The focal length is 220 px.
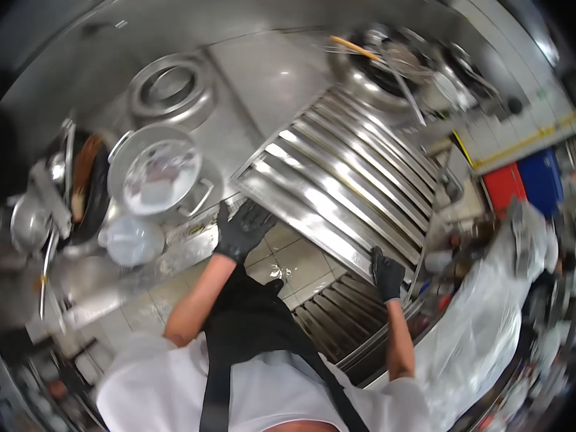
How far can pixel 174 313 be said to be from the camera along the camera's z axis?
0.378 meters

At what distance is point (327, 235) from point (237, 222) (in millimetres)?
237

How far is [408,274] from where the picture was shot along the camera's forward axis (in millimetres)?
612

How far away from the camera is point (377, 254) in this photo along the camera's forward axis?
57.3 cm

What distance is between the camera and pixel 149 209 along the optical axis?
1.721ft

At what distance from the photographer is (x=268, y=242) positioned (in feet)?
4.840

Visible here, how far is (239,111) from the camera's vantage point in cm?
77.4

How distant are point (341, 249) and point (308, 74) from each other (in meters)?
0.832

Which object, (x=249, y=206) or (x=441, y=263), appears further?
(x=441, y=263)

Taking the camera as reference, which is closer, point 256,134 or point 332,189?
point 332,189

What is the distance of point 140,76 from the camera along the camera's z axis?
605mm

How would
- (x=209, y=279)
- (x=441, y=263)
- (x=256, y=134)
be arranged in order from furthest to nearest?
1. (x=441, y=263)
2. (x=256, y=134)
3. (x=209, y=279)

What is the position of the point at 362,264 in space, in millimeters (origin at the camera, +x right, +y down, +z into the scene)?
(210, 133, 581)

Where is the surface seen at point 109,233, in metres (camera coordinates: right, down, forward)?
(-0.433, 0.039, 0.407)

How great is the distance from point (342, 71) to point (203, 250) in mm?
1000

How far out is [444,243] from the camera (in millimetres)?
1637

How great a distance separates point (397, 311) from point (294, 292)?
43.18 inches

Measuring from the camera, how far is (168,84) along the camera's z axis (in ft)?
2.211

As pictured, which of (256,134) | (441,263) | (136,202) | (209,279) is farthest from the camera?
(441,263)

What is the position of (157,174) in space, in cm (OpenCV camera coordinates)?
(-36.6, -11.9, 54.0)

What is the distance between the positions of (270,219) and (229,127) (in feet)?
1.420

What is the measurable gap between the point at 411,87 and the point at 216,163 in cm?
102.5

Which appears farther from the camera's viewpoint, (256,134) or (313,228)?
(256,134)
